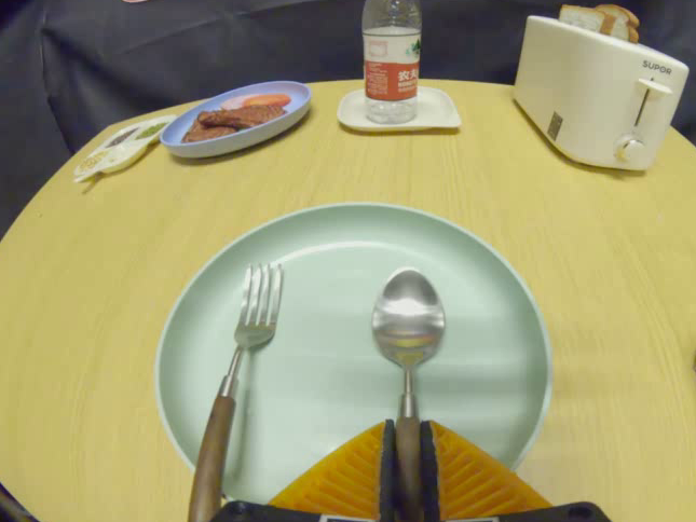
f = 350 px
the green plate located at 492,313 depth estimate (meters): 0.183
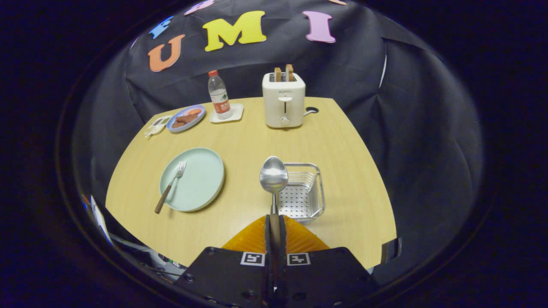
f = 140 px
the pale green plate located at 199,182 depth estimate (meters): 0.311
